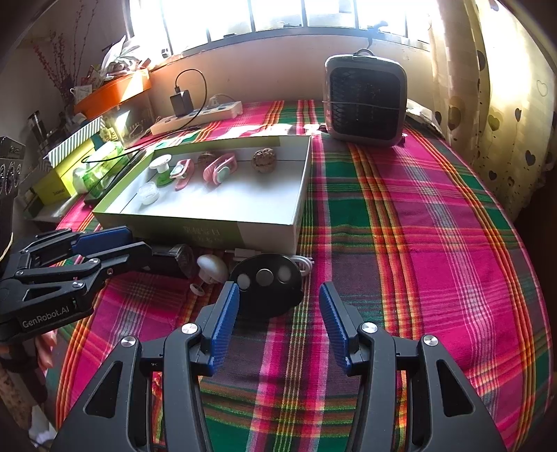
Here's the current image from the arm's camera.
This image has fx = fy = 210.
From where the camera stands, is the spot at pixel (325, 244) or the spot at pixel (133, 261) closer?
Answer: The spot at pixel (133, 261).
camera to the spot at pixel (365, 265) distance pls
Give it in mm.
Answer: 148 mm.
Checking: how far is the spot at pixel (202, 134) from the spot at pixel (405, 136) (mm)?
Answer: 381 mm.
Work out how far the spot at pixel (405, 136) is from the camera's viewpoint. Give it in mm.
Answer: 301 mm.
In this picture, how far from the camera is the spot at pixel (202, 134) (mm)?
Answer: 373 mm.
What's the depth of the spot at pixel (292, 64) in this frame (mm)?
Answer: 436 mm.
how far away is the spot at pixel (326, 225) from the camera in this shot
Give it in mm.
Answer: 179 mm.
